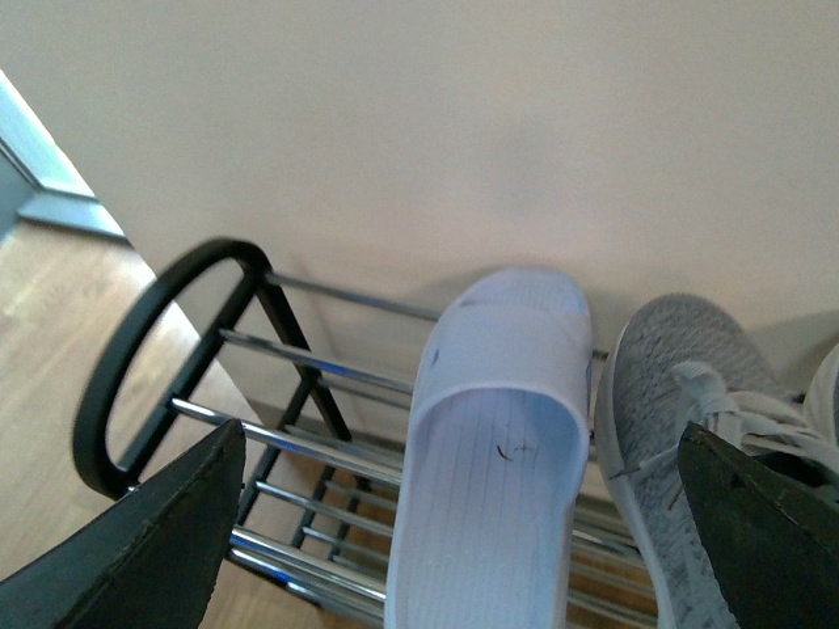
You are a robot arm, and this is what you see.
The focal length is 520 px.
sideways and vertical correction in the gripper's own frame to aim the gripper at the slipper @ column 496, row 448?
To center the slipper @ column 496, row 448 on the tool axis, the gripper moves 3.4 centimeters to the right and 13.8 centimeters down.
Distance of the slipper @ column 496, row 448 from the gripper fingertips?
The fingertips are 20.1 centimeters from the slipper @ column 496, row 448.
